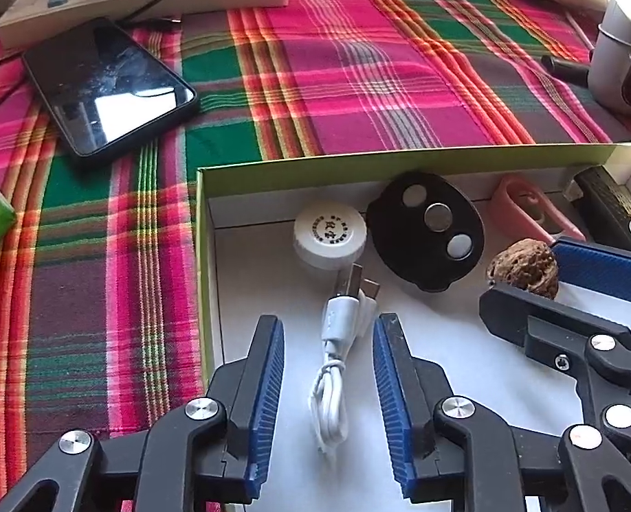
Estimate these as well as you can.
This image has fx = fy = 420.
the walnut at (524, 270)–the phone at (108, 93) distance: 0.228 metres.
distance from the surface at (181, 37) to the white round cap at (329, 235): 0.206 metres.
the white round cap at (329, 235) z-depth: 0.152 metres.
